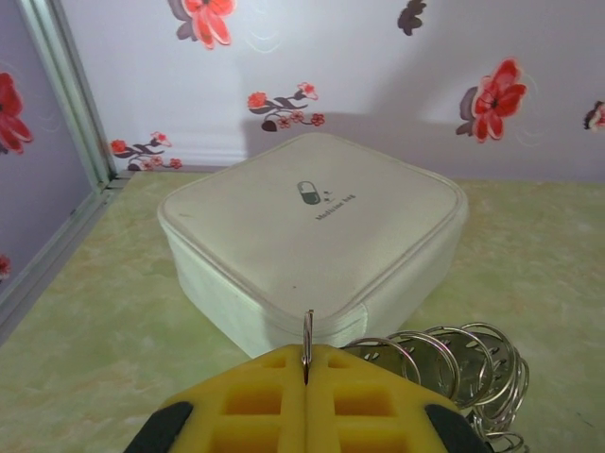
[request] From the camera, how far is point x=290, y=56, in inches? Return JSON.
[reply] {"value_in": 20.0}
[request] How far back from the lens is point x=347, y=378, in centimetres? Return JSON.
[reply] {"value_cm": 7.3}
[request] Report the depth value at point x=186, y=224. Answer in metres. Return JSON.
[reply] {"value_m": 0.326}
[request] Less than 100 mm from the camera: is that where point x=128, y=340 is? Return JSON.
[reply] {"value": false}
